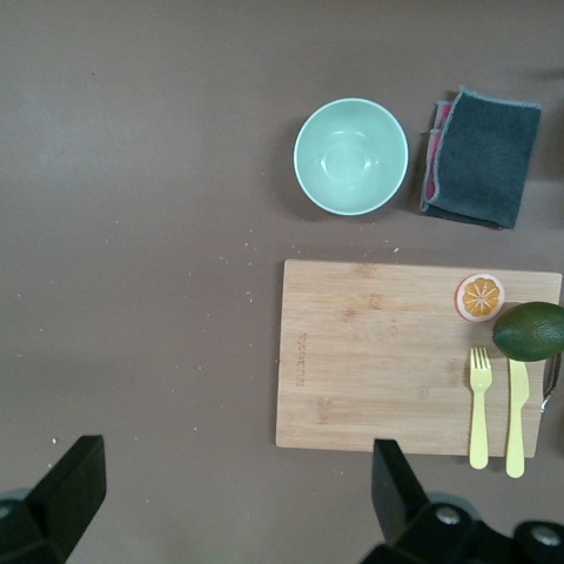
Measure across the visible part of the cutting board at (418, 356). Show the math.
Actual span ≈ 23.6 cm
Edge pixels: (414, 453), (422, 267)
Span in the image = √((422 − 414)² + (453 − 267)²) = 186 px
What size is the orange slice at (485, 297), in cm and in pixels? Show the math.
Actual span ≈ 5.7 cm
Edge pixels: (456, 297), (504, 297)
Span in the image = 504 − 456 = 48 px
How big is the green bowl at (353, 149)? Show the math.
Actual span ≈ 11.9 cm
Edge pixels: (350, 99), (350, 214)
Span in the image = 214 − 99 = 115 px
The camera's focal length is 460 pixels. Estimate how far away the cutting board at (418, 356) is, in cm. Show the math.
Distance = focal length × actual span / span in the image = 460 × 23.6 / 186 = 58.4 cm
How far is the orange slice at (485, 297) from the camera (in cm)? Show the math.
Distance = focal length × actual span / span in the image = 460 × 5.7 / 48 = 54.6 cm
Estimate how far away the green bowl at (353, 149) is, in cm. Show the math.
Distance = focal length × actual span / span in the image = 460 × 11.9 / 115 = 47.6 cm
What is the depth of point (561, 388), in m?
0.57
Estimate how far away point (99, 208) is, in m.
0.54
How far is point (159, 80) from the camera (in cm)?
51.7
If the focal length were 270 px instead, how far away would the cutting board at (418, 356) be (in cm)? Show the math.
Distance = focal length × actual span / span in the image = 270 × 23.6 / 186 = 34.3 cm
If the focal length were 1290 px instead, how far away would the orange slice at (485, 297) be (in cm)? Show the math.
Distance = focal length × actual span / span in the image = 1290 × 5.7 / 48 = 153.2 cm
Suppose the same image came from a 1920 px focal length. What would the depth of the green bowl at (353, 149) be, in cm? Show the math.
Distance = focal length × actual span / span in the image = 1920 × 11.9 / 115 = 198.7 cm
